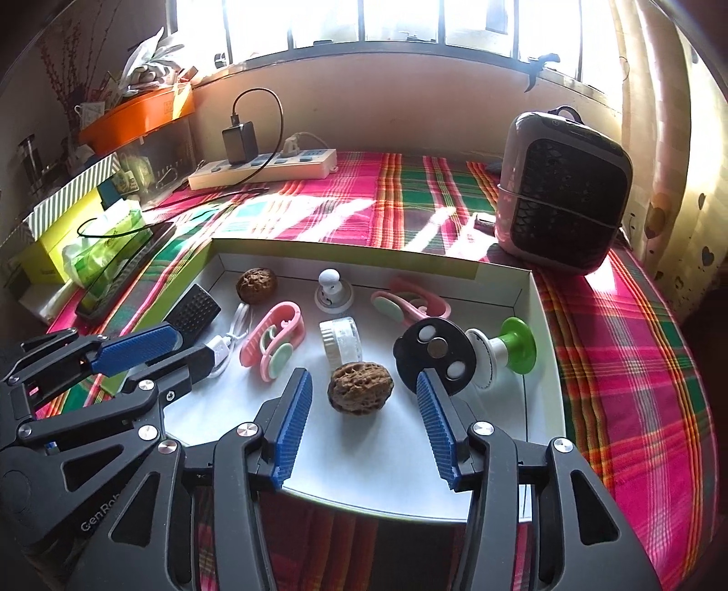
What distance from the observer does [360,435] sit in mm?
132

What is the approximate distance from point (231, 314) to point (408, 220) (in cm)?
18.9

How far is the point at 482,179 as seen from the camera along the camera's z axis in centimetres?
36.6

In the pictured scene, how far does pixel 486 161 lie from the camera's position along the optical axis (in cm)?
42.8

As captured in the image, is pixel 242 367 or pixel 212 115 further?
pixel 212 115

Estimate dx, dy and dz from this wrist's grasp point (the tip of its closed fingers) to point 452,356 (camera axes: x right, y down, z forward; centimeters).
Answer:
(4.5, -1.0, 0.6)

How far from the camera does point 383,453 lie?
0.124m

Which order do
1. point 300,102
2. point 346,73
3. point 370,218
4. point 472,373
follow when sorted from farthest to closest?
point 300,102
point 346,73
point 370,218
point 472,373

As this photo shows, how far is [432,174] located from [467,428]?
0.381 metres

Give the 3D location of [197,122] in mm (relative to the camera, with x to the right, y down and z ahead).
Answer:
(-370, -410, 450)

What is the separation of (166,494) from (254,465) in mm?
28

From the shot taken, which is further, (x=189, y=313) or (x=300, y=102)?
(x=300, y=102)

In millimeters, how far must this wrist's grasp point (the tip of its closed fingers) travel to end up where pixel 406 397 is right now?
31

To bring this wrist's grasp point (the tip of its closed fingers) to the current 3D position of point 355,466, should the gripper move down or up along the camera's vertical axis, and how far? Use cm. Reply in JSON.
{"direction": "down", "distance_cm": 4.2}

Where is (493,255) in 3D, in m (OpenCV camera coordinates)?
(0.118, -0.045, 0.230)

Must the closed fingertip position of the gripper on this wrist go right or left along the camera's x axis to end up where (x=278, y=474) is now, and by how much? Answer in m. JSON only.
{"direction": "left", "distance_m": 0.025}

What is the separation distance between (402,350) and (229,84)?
2.029 ft

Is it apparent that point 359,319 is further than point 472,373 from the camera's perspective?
Yes

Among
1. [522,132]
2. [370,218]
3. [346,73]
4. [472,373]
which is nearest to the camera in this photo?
[472,373]

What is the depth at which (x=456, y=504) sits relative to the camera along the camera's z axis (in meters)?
0.102

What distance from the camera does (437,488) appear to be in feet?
0.359

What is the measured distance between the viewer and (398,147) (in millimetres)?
463

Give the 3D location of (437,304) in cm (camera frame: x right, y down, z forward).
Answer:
(4.6, 0.0, 16.7)

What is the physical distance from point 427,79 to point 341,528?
0.577m

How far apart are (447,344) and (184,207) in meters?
0.417

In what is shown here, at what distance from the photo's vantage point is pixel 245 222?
0.285 meters

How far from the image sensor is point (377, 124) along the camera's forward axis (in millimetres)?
439
